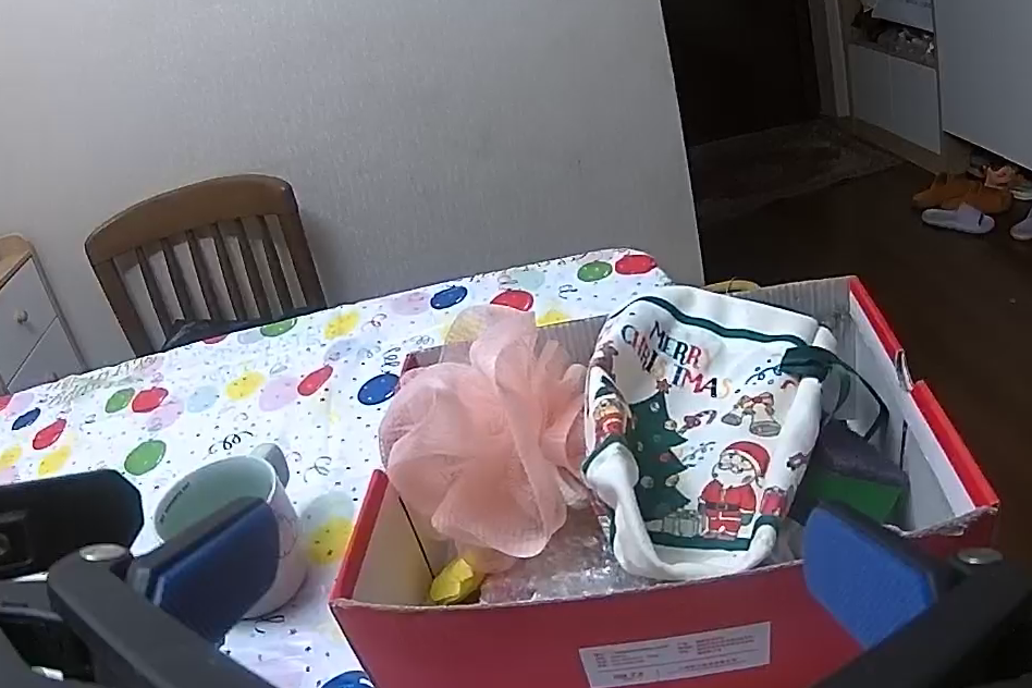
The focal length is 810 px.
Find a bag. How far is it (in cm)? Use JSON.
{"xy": [704, 389], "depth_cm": 38.2}
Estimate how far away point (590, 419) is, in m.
0.332
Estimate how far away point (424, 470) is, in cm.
34.8
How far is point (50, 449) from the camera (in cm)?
66.6
